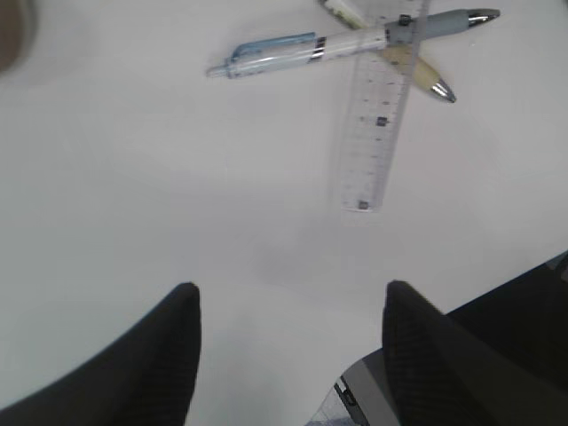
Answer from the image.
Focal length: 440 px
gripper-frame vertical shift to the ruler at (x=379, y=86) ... 44 millimetres up.
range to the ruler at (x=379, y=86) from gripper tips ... 158 millimetres.
